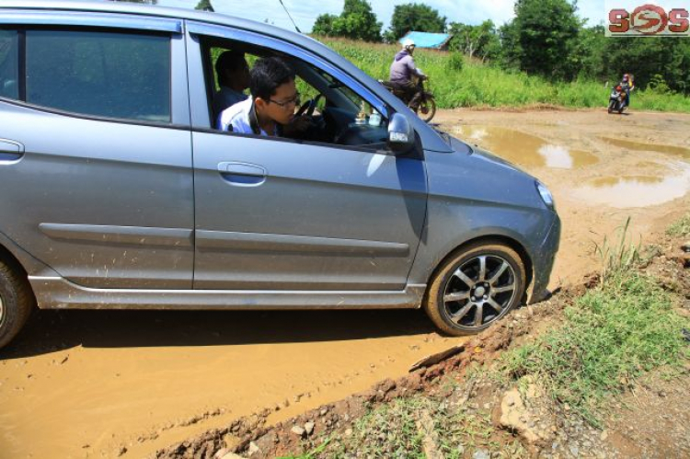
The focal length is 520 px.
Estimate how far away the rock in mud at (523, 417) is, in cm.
243.4
